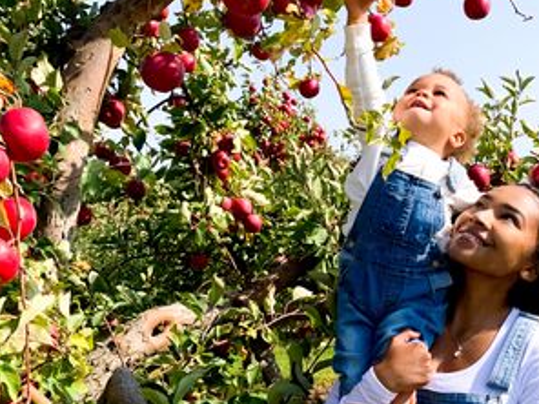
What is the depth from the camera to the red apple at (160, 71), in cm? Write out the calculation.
Edge pixels: (140, 71), (185, 71)
True span across the line of sight: about 11.8 cm
Span in the image = 185 - 140 = 45 px
Focal length: about 870 px
Depth = focal length * true span / span in the image = 870 * 11.8 / 45 = 228.1 cm
